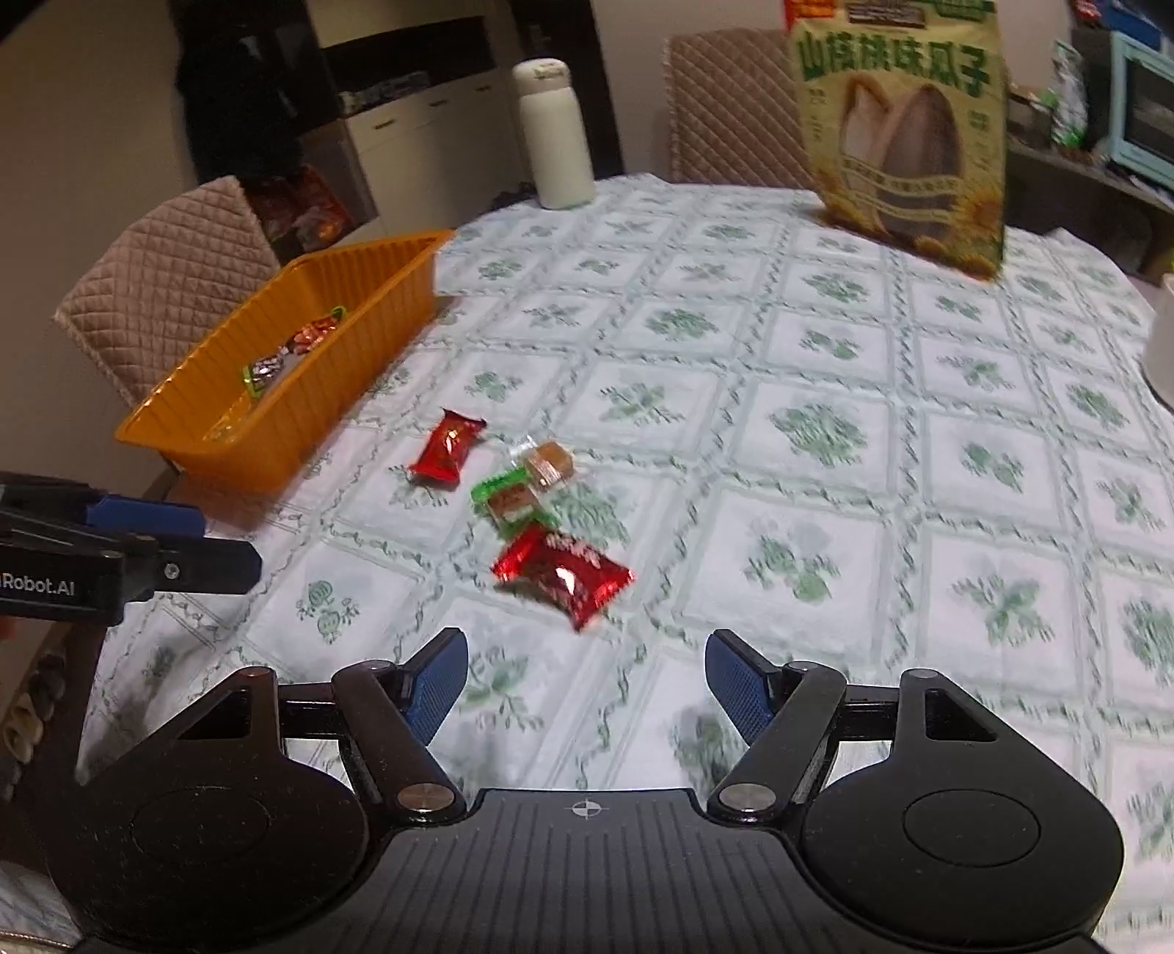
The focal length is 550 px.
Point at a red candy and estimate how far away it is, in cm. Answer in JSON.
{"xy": [560, 564], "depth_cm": 22.8}
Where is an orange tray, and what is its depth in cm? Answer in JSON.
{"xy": [202, 419], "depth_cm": 39.4}
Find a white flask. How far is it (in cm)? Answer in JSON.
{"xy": [552, 117], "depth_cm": 49.1}
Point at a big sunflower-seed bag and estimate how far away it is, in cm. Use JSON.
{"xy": [902, 97], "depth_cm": 28.5}
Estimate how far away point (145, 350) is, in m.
0.676
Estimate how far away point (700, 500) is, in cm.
25.2
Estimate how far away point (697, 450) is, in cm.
27.3
